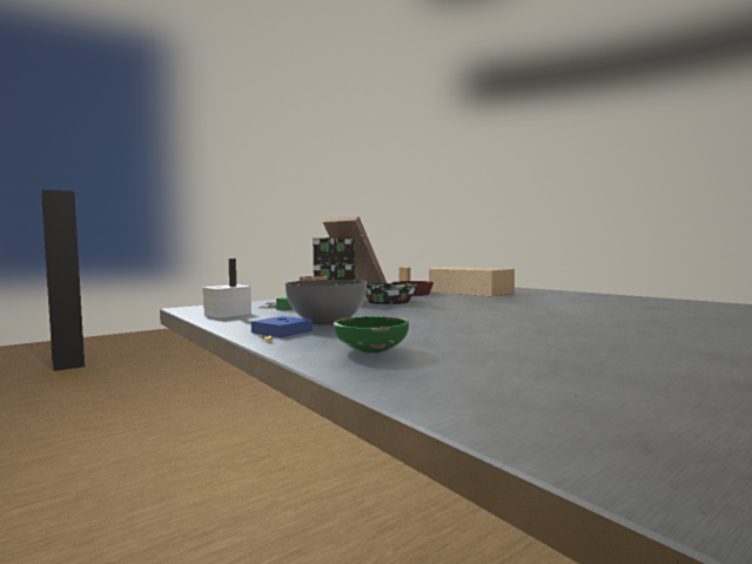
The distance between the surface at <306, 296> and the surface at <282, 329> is 72 millimetres.
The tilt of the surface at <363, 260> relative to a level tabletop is 56°.
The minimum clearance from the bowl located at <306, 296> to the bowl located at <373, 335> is 104 millimetres.
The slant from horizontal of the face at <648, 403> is 0°.
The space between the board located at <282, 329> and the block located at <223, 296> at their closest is 152 millimetres.
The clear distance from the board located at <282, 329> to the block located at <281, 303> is 170 millimetres.
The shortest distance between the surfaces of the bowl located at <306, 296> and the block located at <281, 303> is 101 millimetres.
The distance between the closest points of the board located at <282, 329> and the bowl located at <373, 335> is 95 millimetres.
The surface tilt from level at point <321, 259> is 90°.
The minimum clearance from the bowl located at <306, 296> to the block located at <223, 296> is 113 millimetres.
